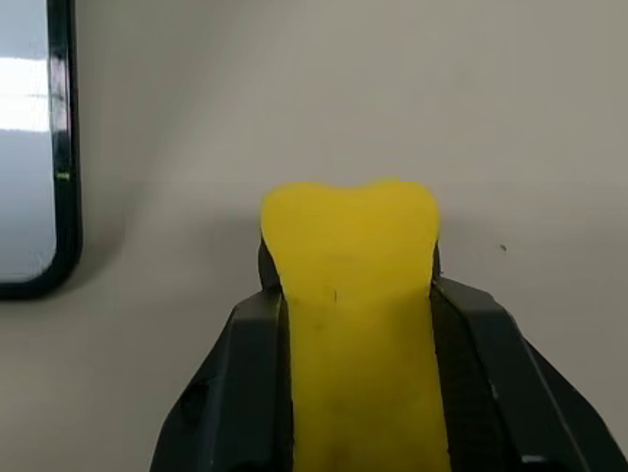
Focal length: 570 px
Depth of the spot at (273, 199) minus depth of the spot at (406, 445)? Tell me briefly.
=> Around 2.1 centimeters deeper.
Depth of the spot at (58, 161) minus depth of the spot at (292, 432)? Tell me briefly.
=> Around 3.1 centimeters deeper.
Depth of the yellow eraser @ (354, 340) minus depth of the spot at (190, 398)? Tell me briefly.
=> Around 2.1 centimeters deeper.
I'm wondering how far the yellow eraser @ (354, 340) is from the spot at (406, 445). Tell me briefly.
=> Looks like 1.7 centimeters.
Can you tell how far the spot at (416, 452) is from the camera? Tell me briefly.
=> I'd say 8.1 centimeters.
